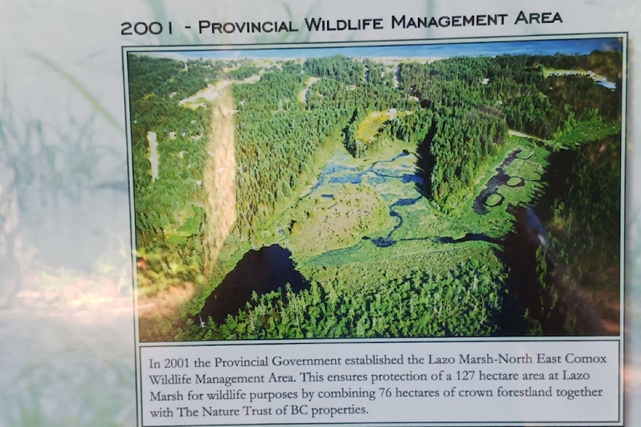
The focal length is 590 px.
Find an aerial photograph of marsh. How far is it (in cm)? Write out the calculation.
Position in the image: (379, 190)
Edge pixels: (132, 197), (619, 183)
Span in the image = √((619 − 132)² + (197 − 183)²) = 487 px
Real span ≈ 25.0 cm
Distance = focal length × real span ÷ span in the image = 590 × 25.0 ÷ 487 = 30.3 cm
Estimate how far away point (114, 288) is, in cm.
30.5
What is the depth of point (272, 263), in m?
0.305
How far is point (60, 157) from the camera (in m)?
0.301
